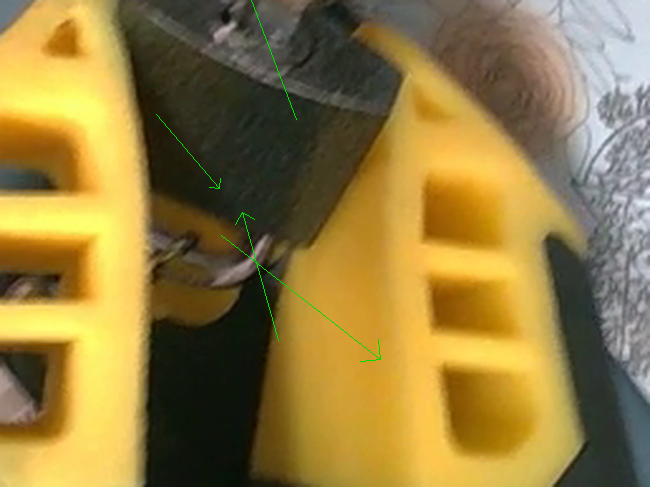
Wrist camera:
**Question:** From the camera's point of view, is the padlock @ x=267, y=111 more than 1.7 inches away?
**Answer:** Yes

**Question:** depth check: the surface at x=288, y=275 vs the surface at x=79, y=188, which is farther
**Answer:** The surface at x=288, y=275

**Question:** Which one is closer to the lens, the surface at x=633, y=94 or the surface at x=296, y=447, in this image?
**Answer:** The surface at x=296, y=447

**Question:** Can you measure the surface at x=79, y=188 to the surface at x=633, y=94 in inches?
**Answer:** Approximately 6.2 inches

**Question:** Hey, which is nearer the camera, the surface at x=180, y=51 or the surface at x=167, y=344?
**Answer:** The surface at x=180, y=51

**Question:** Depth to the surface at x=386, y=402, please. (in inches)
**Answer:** Approximately 3.9 inches

